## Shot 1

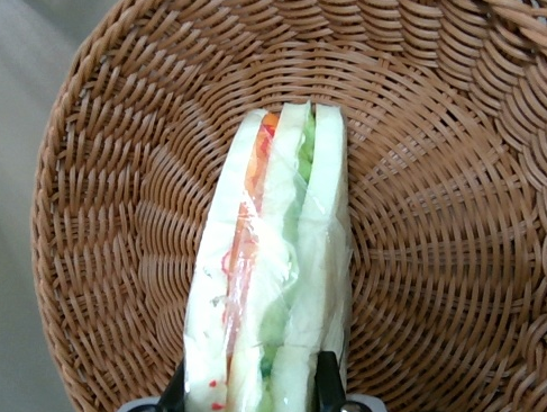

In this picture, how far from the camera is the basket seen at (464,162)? Roughly 193 mm.
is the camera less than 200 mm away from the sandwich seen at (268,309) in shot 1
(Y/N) Y
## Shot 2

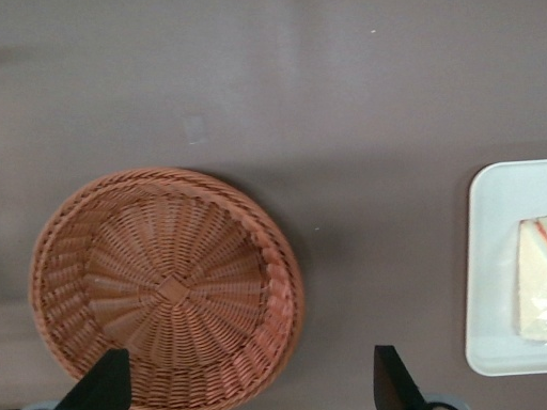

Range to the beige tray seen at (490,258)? Around 479 mm.
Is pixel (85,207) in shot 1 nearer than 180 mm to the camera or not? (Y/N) N
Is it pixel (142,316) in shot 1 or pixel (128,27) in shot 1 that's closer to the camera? Going with pixel (128,27) in shot 1.
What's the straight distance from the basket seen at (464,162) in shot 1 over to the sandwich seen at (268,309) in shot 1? roughly 116 mm
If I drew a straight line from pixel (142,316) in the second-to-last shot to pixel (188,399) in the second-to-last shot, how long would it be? Estimated: 155 mm.
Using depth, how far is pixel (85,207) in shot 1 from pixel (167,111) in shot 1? Looks like 73 mm.
